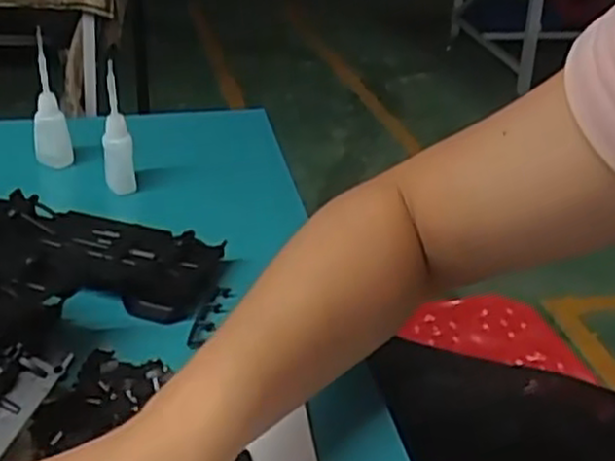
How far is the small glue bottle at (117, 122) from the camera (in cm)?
62.2
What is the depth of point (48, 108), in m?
0.643
